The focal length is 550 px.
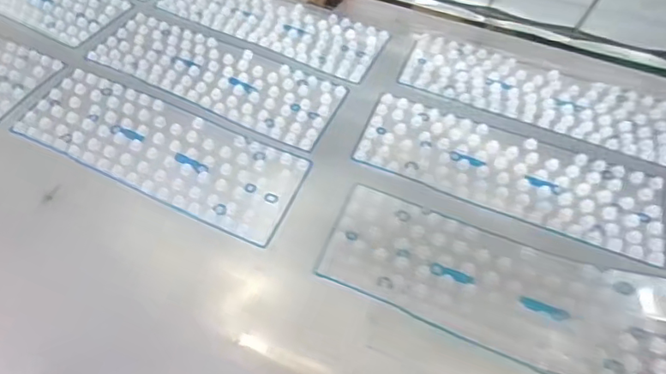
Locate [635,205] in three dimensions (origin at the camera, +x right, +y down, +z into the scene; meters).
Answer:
(0.270, 0.016, 0.545)

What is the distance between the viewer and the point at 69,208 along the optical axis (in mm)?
460

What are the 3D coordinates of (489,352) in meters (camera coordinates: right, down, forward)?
(0.114, 0.123, 0.435)

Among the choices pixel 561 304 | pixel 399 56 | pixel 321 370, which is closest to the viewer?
pixel 321 370

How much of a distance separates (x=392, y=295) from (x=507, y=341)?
0.295 feet

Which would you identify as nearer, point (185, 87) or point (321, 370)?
point (321, 370)

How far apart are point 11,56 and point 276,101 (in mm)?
297

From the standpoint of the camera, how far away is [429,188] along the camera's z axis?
52.8 cm

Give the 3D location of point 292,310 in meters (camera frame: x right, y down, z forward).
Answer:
(-0.033, 0.097, 0.434)

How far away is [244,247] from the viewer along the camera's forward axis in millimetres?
464

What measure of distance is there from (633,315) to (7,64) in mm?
624

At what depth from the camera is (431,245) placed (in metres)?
0.489

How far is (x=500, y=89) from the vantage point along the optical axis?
62.5 cm

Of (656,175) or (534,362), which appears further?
(656,175)

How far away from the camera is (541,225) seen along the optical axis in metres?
0.518

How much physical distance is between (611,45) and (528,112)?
0.428 feet

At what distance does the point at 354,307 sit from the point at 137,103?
29.6 centimetres

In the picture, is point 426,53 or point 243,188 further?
point 426,53

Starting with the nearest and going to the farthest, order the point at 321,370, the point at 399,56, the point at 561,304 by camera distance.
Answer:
the point at 321,370 → the point at 561,304 → the point at 399,56

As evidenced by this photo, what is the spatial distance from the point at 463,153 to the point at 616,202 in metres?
0.140

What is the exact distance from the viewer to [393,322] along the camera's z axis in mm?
436

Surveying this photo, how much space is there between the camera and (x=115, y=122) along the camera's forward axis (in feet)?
1.696

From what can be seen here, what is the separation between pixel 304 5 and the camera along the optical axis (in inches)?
27.00
